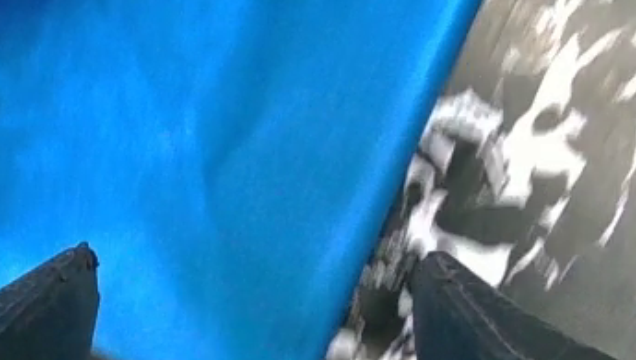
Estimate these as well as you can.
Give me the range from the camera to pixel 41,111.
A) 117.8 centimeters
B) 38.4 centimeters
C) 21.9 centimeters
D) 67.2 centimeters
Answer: C
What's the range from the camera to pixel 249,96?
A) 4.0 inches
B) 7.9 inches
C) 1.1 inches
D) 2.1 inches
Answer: B
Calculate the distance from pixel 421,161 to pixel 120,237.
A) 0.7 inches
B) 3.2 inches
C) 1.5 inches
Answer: B
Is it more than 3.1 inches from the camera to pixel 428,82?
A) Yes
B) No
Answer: A
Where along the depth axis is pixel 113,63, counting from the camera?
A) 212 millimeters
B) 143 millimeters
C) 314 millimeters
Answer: A
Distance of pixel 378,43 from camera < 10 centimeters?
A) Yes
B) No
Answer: B
